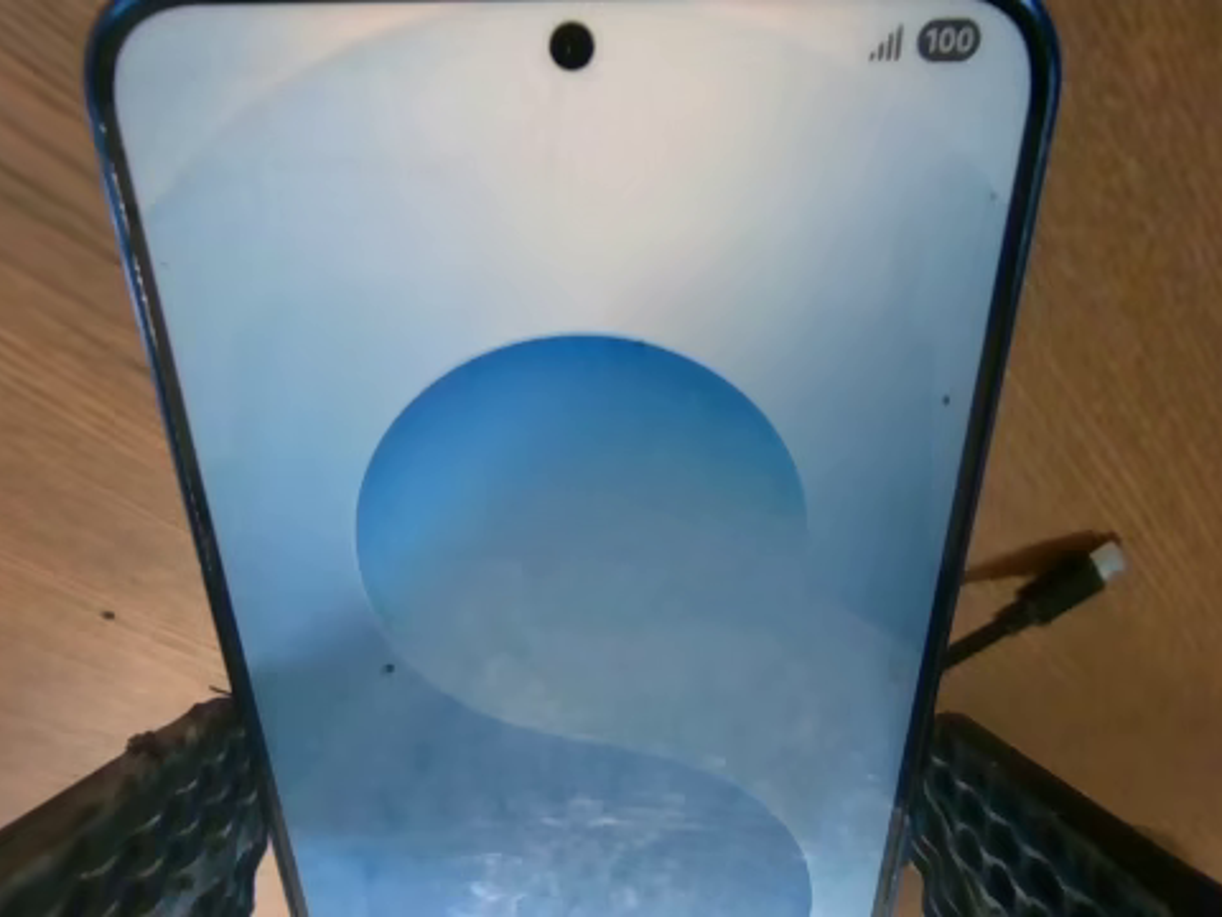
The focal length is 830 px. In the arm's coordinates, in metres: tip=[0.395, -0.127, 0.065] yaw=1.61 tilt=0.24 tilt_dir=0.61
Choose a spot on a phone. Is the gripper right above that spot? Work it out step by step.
Phone: pixel (579, 255)
Spot straight below the gripper: (596, 752)
Gap right in the image: about 0.000 m
Gap up in the image: about 0.056 m
Image right, in the arm's axes = (cos(yaw), sin(yaw)) = (cos(1.61), sin(1.61)) = (-0.039, 0.999)
Image up, in the arm's axes = (-sin(yaw), cos(yaw)) = (-0.999, -0.039)
Move = gap right * image right + gap up * image up = 0.000 * (-0.039, 0.999) + 0.056 * (-0.999, -0.039) = (-0.056, -0.002) m
New position = tip + move = (0.395, -0.127) + (-0.056, -0.002) = (0.339, -0.129) m
Length of the move = sqrt((-0.056)^2 + (-0.002)^2) = 0.056 m
Lined up (within 0.02 m)? 0.056 >= 0.02, so no
